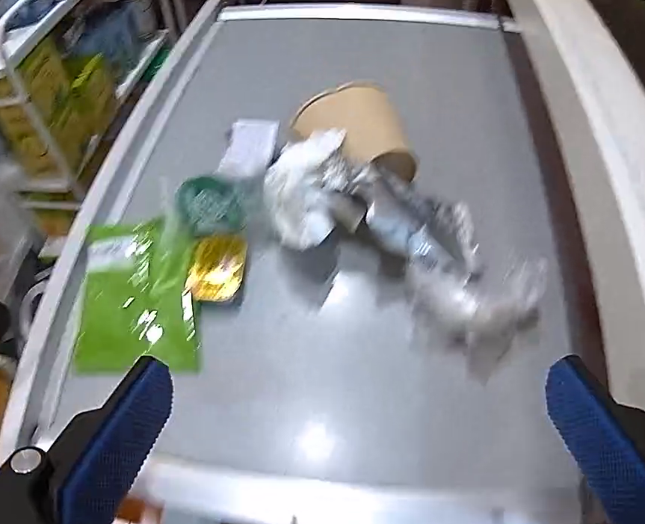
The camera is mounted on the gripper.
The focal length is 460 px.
| depth reading for the green flat packet at (131, 295) | 30 centimetres. |
| farthest of the grey table at (385, 56) and the brown paper cup at (362, 127) | The grey table. |
| distance camera to the gold wrapper at (217, 269) | 31 centimetres. |
| lens-to-point (350, 330) distance | 29 centimetres. |
